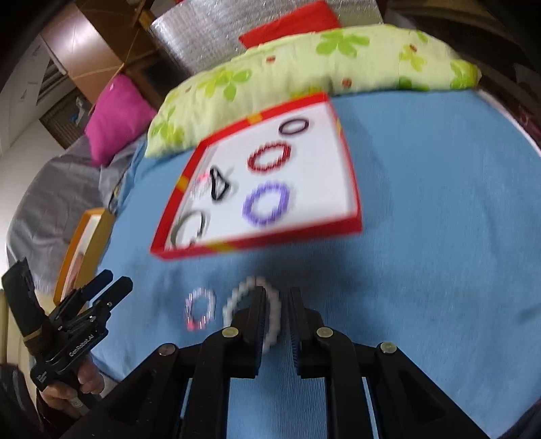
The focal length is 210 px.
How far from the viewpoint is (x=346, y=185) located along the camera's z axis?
7.89 inches

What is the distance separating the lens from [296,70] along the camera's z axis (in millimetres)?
270

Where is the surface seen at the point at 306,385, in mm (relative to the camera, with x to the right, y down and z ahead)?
(25, 114, 131)

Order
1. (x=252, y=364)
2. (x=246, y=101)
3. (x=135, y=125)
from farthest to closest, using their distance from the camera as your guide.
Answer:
1. (x=135, y=125)
2. (x=246, y=101)
3. (x=252, y=364)

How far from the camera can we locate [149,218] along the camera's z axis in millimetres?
374

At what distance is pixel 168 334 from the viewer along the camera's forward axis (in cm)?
21.0

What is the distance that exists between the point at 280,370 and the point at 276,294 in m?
0.067

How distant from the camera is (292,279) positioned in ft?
0.587

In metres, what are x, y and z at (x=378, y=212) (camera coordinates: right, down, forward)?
(0.097, -0.024, 0.174)

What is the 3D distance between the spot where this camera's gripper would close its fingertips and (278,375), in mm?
76

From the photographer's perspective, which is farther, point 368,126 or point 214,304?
point 368,126

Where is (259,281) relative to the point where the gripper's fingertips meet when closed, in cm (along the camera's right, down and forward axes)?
(-1.5, 0.4, 6.1)

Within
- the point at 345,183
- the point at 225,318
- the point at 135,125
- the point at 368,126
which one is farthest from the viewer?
the point at 135,125

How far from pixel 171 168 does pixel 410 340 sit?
56.7 centimetres

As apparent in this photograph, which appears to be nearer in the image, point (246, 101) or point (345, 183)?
point (345, 183)

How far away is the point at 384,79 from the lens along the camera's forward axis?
0.241 meters

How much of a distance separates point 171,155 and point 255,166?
401mm

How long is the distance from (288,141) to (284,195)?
0.114m

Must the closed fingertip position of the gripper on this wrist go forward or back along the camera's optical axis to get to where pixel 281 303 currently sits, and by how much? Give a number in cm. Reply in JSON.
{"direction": "forward", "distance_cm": 4.3}

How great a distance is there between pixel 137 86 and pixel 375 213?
3.442ft

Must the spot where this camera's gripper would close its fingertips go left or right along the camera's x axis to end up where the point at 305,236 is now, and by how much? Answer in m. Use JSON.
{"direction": "right", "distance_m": 0.026}

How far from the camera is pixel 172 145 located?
1.411ft

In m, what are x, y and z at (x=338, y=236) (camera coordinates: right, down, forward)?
(0.057, -0.002, 0.177)

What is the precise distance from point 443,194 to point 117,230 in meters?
0.670

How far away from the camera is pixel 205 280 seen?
22.2 centimetres

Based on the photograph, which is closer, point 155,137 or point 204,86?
point 204,86

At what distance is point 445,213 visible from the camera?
0.468 ft
